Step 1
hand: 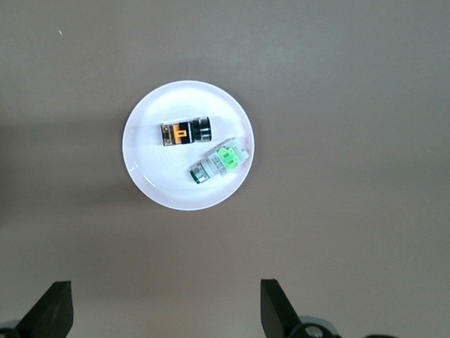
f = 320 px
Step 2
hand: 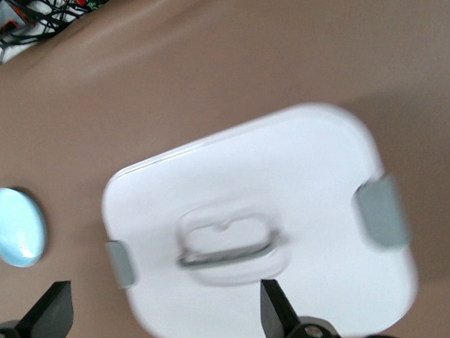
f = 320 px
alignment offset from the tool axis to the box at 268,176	9.7 centimetres to the right / 3.2 centimetres up
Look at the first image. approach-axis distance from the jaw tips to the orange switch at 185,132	27.3 centimetres
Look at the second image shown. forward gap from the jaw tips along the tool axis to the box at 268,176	17.5 centimetres
